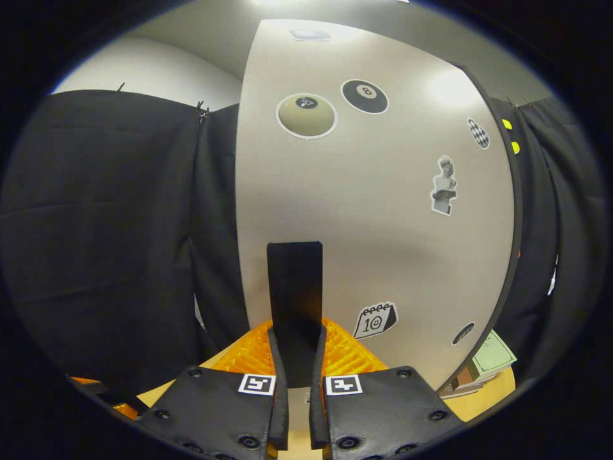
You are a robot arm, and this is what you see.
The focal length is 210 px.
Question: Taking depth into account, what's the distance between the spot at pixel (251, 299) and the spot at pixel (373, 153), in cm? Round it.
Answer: 16 cm

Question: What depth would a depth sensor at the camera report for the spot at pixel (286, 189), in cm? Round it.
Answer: Depth: 14 cm.

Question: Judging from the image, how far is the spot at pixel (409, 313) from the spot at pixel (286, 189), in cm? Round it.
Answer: Best guess: 16 cm.

